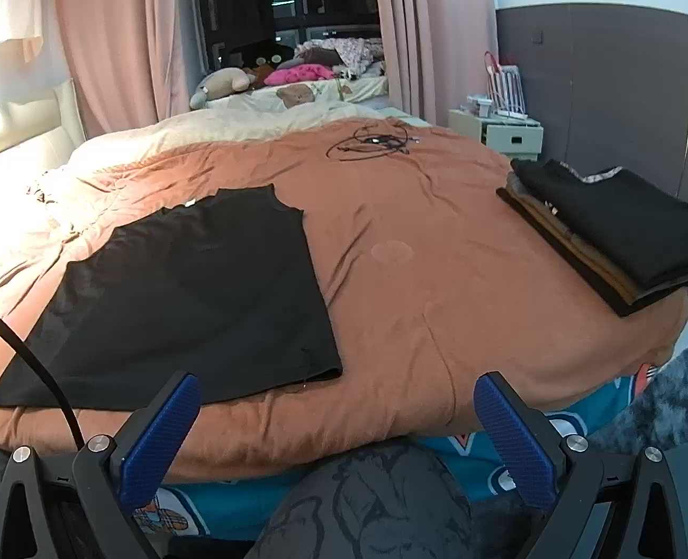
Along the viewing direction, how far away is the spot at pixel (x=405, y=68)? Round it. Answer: 147 centimetres
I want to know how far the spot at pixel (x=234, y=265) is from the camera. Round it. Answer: 48 centimetres
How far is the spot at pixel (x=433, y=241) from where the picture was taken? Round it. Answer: 49 centimetres
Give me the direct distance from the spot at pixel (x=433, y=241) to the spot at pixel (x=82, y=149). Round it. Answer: 162 centimetres
